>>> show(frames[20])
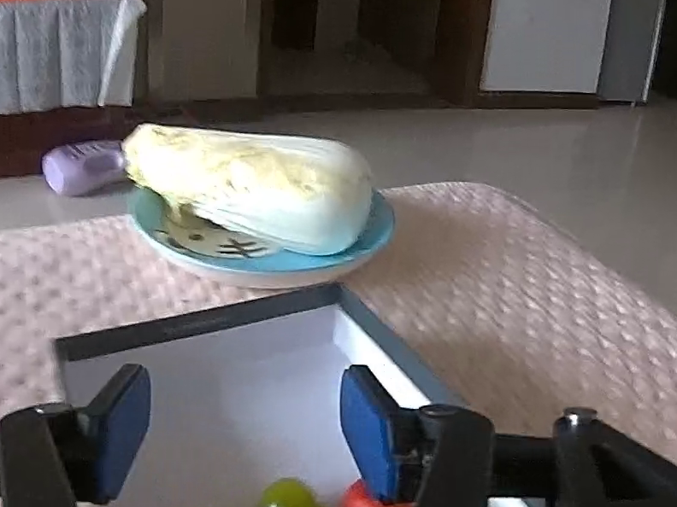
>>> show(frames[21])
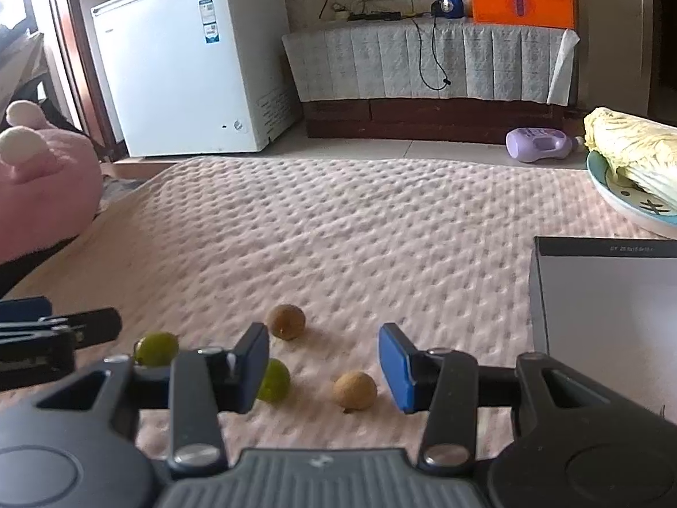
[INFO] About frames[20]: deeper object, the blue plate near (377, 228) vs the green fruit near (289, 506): The blue plate
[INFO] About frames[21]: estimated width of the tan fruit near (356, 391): 2.6 cm
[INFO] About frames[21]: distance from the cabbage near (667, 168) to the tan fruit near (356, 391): 35.3 cm
